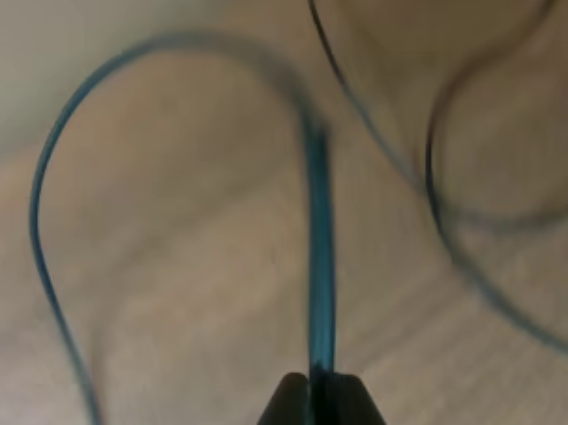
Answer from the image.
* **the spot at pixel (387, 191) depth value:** 329 mm
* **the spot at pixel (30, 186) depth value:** 382 mm
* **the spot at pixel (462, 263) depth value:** 305 mm
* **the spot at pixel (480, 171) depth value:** 322 mm
